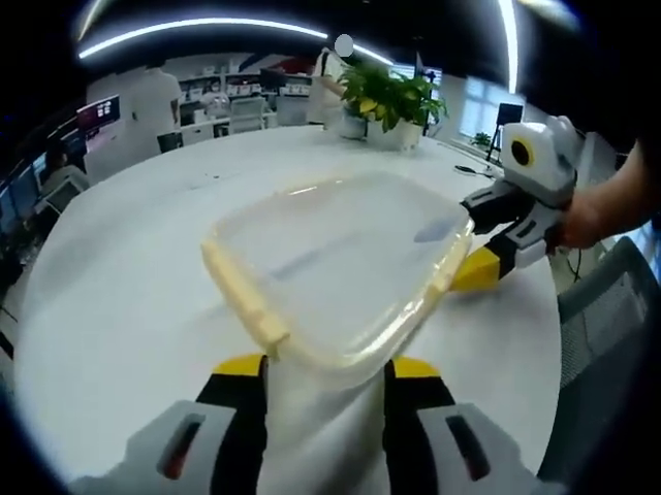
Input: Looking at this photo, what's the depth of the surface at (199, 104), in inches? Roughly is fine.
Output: ~134 in
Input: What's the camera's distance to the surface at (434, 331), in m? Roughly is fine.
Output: ~0.15 m
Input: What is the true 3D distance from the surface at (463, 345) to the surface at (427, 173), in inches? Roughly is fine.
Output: ~19 in
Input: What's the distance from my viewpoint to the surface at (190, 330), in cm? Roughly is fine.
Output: ~13 cm
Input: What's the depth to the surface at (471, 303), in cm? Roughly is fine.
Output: ~17 cm
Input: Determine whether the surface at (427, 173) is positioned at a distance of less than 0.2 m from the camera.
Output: No
